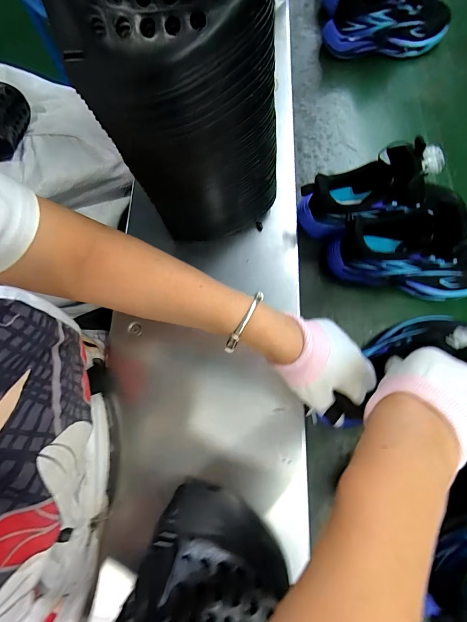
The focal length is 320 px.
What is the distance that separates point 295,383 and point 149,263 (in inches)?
6.84

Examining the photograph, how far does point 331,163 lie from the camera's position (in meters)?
0.490

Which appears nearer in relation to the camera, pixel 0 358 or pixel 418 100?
pixel 0 358

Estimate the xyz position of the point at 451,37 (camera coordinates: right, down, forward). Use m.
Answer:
(0.438, -0.551, 0.612)

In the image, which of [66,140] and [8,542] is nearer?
[8,542]

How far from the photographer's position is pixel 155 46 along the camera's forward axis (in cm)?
20.7

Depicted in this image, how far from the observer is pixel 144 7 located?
0.635ft

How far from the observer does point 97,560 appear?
320 millimetres

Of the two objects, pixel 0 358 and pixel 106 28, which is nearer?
pixel 0 358

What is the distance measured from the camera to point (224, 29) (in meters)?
0.204

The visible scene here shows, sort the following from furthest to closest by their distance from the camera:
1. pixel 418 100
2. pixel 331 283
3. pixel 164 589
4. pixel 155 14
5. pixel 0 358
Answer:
pixel 418 100
pixel 331 283
pixel 164 589
pixel 155 14
pixel 0 358

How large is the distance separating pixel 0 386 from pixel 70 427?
0.282 feet

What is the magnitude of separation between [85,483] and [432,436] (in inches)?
11.75

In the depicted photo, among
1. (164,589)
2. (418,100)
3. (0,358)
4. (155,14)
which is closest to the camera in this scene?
(0,358)

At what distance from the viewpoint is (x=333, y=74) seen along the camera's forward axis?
1.797 feet

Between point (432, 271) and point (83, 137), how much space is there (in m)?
0.524

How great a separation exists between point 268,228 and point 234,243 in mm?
52

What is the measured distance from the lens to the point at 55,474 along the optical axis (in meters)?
0.227

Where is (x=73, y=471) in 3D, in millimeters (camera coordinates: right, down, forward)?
(-124, 124, 249)

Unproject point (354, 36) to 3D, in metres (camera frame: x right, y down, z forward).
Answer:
(0.206, -0.467, 0.517)

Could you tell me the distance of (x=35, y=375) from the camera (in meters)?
0.201

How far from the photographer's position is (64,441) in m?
0.237

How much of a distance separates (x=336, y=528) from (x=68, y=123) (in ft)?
2.068
